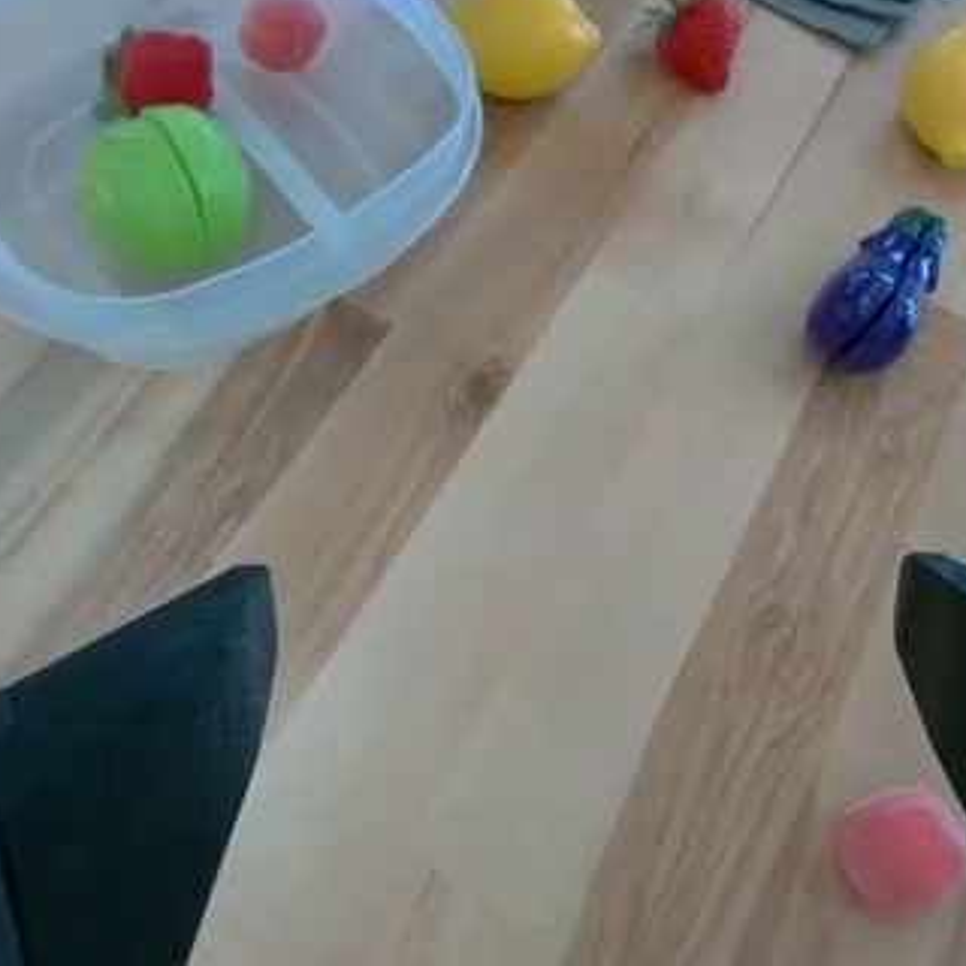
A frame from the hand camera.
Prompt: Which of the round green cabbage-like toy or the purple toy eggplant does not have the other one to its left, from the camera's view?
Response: The round green cabbage-like toy.

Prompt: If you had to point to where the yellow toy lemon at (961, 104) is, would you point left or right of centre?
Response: Right.

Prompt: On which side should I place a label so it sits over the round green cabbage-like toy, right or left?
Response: Left.

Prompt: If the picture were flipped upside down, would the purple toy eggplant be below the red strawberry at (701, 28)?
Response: No.

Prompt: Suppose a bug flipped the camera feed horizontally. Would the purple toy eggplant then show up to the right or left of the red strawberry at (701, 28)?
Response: Left.

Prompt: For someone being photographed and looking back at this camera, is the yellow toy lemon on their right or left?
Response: Left.

